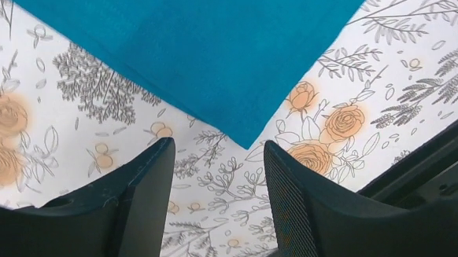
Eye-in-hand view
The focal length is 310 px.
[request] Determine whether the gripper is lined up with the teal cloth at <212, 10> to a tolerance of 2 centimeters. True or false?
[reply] false
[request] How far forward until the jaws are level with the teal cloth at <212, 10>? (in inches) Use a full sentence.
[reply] Looking down the gripper's axis, the fingertips are behind the teal cloth at <212, 10> by 2.6 inches.
